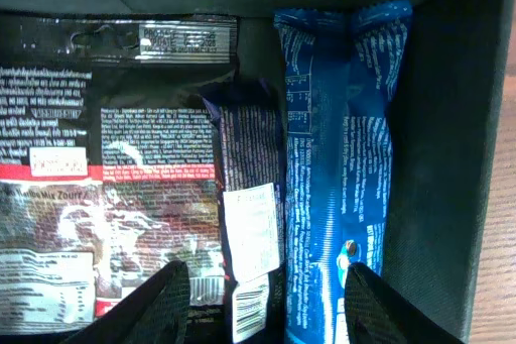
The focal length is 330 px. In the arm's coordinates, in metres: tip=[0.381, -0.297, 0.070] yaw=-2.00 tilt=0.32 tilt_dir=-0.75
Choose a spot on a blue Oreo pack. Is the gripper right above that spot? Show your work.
Blue Oreo pack: at (341, 46)
Spot straight below the gripper: (251, 224)
Offset right in the image: about 0.035 m
Offset up in the image: about 0.074 m
Image right, in the arm's axes = (cos(yaw), sin(yaw)) = (cos(-2.00), sin(-2.00)) = (-0.416, -0.909)
Image up, in the arm's axes = (-sin(yaw), cos(yaw)) = (0.909, -0.416)
Move = offset right * image right + offset up * image up = 0.035 * (-0.416, -0.909) + 0.074 * (0.909, -0.416) = (0.053, -0.063) m
Target = tip + move = (0.381, -0.297) + (0.053, -0.063) = (0.434, -0.360) m
Length of the move = sqrt(0.053^2 + (-0.063)^2) = 0.082 m
Lined up (within 0.02 m)? 0.082 >= 0.02, so no
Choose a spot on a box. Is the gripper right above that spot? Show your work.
Box: at (444, 111)
Spot straight below the gripper: (251, 224)
Offset right in the image: about 0.063 m
Offset up in the image: about 0.049 m
Image right, in the arm's axes = (cos(yaw), sin(yaw)) = (cos(-2.00), sin(-2.00)) = (-0.416, -0.909)
Image up, in the arm's axes = (-sin(yaw), cos(yaw)) = (0.909, -0.416)
Move = offset right * image right + offset up * image up = 0.063 * (-0.416, -0.909) + 0.049 * (0.909, -0.416) = (0.018, -0.078) m
Target = tip + move = (0.381, -0.297) + (0.018, -0.078) = (0.399, -0.375) m
Length of the move = sqrt(0.018^2 + (-0.078)^2) = 0.080 m
Lined up (within 0.02 m)? 0.080 >= 0.02, so no
